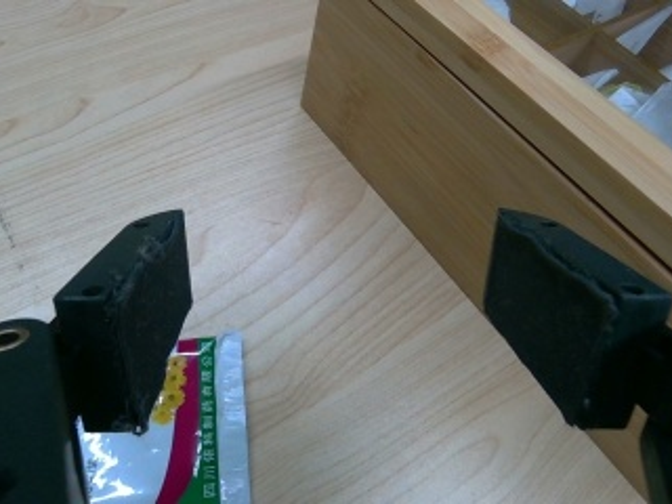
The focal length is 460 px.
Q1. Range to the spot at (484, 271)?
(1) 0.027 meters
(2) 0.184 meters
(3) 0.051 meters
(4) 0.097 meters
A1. (2) 0.184 meters

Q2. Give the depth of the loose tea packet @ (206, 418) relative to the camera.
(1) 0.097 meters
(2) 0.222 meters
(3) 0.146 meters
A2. (3) 0.146 meters

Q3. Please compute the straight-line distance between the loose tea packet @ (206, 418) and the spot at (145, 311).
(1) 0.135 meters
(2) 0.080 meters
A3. (2) 0.080 meters

